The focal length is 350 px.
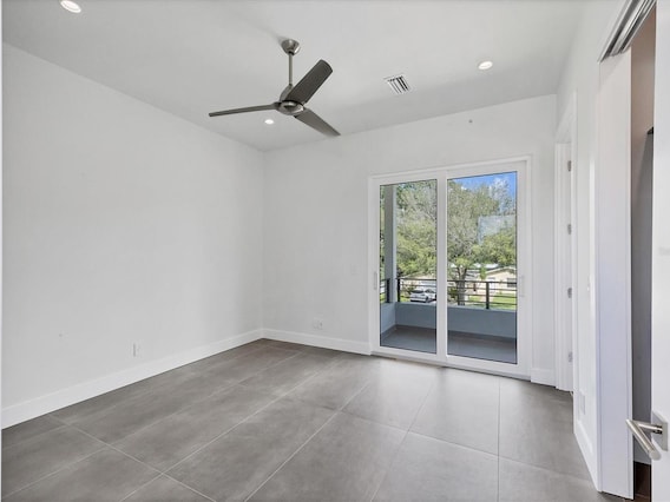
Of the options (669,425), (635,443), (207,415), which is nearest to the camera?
(669,425)

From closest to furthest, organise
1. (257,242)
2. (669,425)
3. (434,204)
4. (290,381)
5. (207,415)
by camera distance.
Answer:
(669,425) → (207,415) → (290,381) → (434,204) → (257,242)

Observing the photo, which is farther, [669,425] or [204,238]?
[204,238]

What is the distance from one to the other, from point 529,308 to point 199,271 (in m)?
3.77

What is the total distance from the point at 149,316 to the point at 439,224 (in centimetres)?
341

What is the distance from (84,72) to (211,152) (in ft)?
5.25

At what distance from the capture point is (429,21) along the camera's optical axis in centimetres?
245

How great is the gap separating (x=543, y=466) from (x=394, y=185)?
319 centimetres

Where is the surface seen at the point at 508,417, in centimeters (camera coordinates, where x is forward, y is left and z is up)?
(284, -140, -135)

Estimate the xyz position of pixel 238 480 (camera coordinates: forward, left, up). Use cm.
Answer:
(204, 58, -137)

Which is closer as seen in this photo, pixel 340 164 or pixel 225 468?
pixel 225 468

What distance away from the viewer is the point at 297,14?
2.34 meters

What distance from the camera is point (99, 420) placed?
269 cm

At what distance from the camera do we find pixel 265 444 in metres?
2.40

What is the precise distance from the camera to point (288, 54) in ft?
9.00

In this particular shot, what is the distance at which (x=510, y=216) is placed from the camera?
3.82 m

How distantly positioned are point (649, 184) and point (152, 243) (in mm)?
4157

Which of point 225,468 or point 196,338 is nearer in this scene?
point 225,468

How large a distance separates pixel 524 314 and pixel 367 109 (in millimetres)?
2771

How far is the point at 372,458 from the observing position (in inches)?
89.1

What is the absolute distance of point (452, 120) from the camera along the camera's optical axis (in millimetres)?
4023

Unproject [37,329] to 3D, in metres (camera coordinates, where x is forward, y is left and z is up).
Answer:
(2.74, 2.44, -0.64)

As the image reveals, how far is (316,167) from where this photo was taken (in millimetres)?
4876
